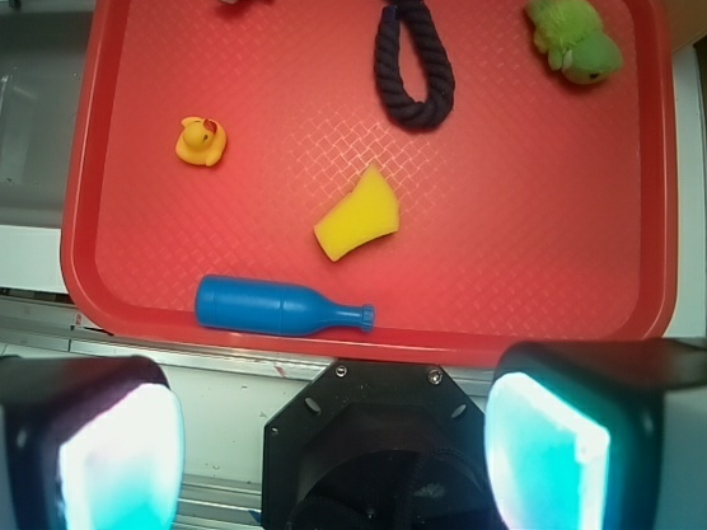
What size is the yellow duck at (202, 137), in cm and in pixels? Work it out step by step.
True span ≈ 3.2 cm
Edges: (196, 164), (207, 118)
Apparent span = √((207 - 196)² + (164 - 118)²) = 47 px
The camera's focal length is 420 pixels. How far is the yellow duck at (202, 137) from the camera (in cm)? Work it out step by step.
Depth = focal length · true span / apparent span = 420 · 3.2 / 47 = 28.6 cm
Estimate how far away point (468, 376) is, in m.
0.268
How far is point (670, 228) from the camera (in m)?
0.263
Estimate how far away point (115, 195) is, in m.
0.294
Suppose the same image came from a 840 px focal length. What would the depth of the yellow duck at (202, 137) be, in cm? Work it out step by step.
Depth = focal length · true span / apparent span = 840 · 3.2 / 47 = 57.2 cm
